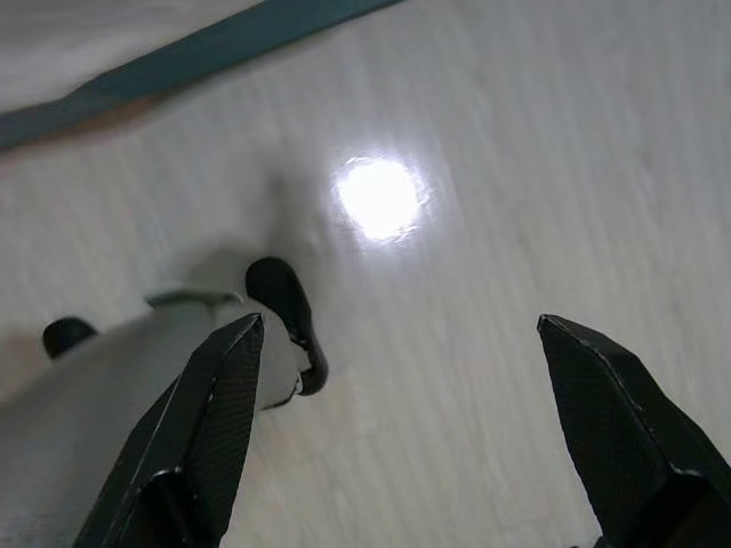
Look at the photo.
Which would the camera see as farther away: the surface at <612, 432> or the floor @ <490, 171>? the floor @ <490, 171>
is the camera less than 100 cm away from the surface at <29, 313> yes
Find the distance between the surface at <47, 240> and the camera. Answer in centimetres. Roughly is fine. roughly 56 cm
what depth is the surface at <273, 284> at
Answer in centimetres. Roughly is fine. roughly 56 cm
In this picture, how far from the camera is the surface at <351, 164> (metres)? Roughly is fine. roughly 0.58 m
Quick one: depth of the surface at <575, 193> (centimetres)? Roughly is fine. roughly 60 cm
